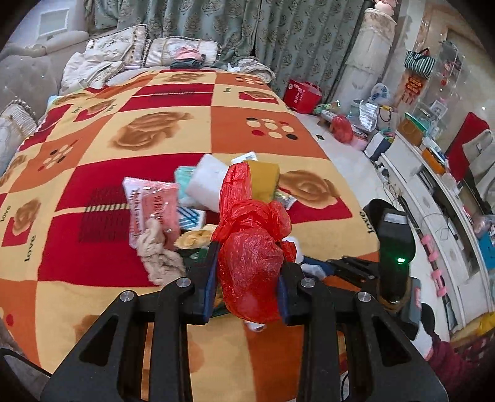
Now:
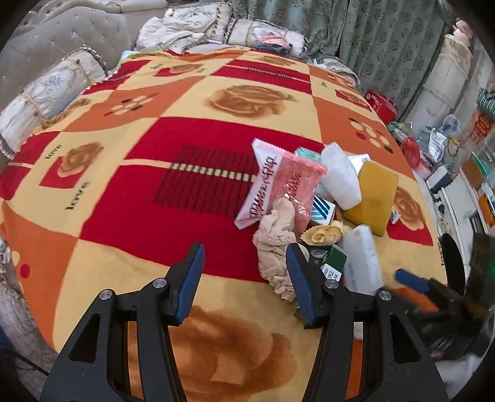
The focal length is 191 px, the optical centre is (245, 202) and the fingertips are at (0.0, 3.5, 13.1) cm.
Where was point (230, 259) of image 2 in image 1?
[131, 272]
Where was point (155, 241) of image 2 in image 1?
[84, 270]
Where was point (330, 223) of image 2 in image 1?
[202, 227]
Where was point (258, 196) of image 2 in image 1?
[134, 221]
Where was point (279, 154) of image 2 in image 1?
[141, 185]
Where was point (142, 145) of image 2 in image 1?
[66, 195]
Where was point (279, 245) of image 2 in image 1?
[149, 256]
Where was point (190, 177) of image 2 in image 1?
[99, 215]
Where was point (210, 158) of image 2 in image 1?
[112, 196]
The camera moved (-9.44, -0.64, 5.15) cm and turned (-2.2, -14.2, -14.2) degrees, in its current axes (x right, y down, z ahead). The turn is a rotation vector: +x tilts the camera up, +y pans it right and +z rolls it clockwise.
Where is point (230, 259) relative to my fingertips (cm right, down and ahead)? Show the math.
Same point in image 1: (131, 272)
Lens distortion: too large to triangulate
Depth ~ 18.5 cm
Right of the camera ~ -1.4 cm
Down from the camera ~ 5.7 cm
From the fingertips = (right, down, depth) - fingertips = (-1.4, 5.7, 18.5) - (0.0, 3.5, 13.1) = (-1.4, 2.2, 5.4) cm
Is that point where the fingertips would close? no
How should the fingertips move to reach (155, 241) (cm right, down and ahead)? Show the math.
Same point in image 1: (84, 270)
Lens distortion: too large to triangulate
Depth ~ 18.1 cm
Right of the camera ~ -9.3 cm
Down from the camera ~ 4.1 cm
From the fingertips = (right, down, depth) - fingertips = (-9.3, 4.1, 18.1) - (0.0, 3.5, 13.1) = (-9.3, 0.6, 5.0) cm
Is that point where the fingertips would close? no
